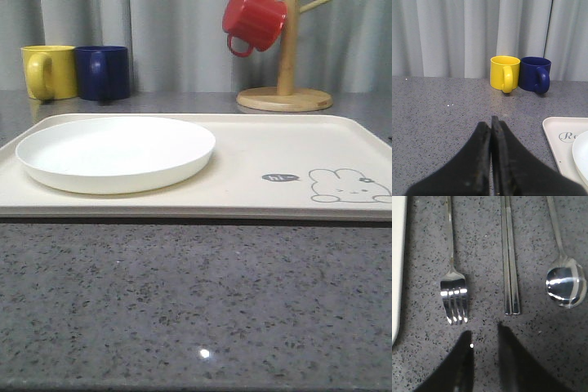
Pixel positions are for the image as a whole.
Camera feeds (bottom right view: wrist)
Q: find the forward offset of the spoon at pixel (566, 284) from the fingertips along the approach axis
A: Approximately 12.0cm
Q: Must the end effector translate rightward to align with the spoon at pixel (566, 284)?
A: Yes
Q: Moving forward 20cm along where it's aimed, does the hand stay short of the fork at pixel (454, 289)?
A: No
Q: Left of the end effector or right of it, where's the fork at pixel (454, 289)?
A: Left
